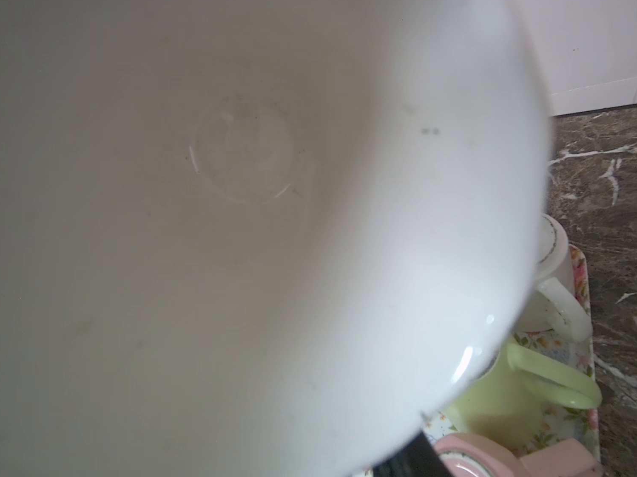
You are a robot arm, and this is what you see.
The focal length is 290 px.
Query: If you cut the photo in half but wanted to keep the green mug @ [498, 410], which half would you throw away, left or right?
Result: left
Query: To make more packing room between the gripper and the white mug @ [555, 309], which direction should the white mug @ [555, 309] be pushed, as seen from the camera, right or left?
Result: right
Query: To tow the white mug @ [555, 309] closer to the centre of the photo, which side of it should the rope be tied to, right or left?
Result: left
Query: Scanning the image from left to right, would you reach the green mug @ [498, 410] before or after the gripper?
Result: after
